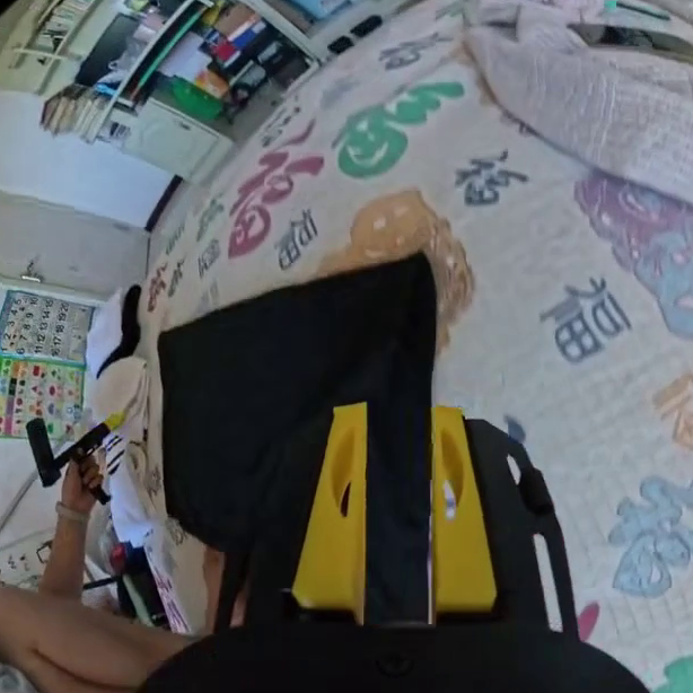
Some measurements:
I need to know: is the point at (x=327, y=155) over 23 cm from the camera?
Yes
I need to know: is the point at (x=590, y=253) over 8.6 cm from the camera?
Yes
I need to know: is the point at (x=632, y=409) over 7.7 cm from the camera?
Yes
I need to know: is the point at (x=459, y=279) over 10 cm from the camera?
Yes
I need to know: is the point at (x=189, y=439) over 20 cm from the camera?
Yes
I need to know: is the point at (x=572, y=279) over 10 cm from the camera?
Yes
